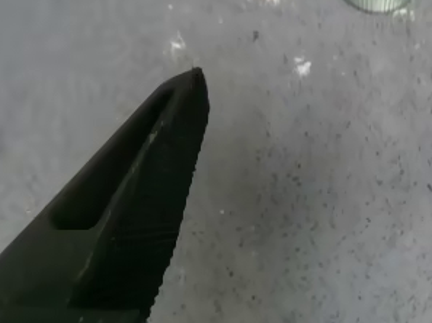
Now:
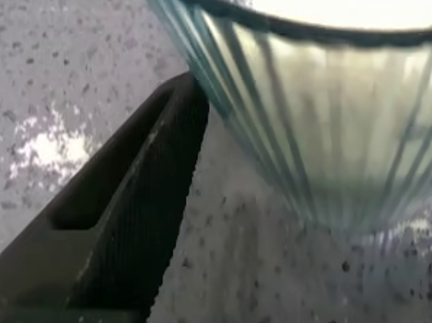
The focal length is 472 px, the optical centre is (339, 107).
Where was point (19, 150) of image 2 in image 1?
out of view
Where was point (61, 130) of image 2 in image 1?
out of view
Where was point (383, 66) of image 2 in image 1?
out of view
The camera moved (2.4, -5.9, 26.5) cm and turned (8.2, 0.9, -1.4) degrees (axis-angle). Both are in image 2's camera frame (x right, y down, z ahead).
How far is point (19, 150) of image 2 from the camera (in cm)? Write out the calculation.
In image 1: out of view, so can't triangulate
Depth ≈ 16.1 cm
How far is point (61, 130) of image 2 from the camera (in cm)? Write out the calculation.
In image 1: out of view, so can't triangulate
Depth ≈ 16.5 cm
